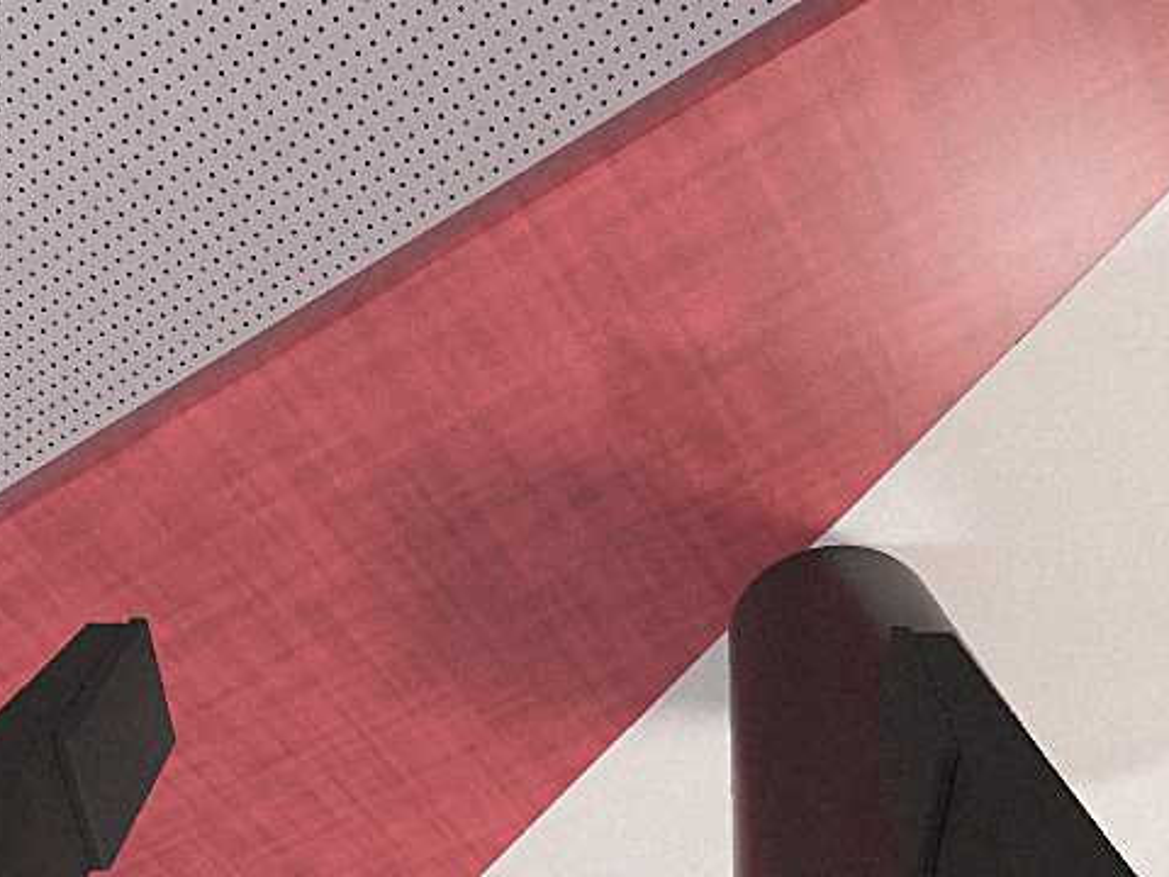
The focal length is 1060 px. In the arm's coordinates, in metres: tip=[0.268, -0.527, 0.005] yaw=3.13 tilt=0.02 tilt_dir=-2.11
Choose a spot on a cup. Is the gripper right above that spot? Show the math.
Cup: pixel (817, 712)
Spot straight below the gripper: (553, 346)
Error right in the image ≈ 0.046 m
Error up in the image ≈ -0.044 m
Image right, in the arm's axes = (cos(yaw), sin(yaw)) = (cos(3.13), sin(3.13)) = (-1.000, 0.012)
Image up, in the arm's axes = (-sin(yaw), cos(yaw)) = (-0.012, -1.000)
Move = error right × image right + error up × image up = 0.046 × (-1.000, 0.012) + (-0.044) × (-0.012, -1.000) = (-0.045, 0.045) m
Goal = tip + move = (0.268, -0.527) + (-0.045, 0.045) = (0.223, -0.482) m
Length of the move = √((-0.045)² + 0.045²) = 0.064 m
Lined up (within 0.02 m)? 0.064 ≥ 0.02, so no
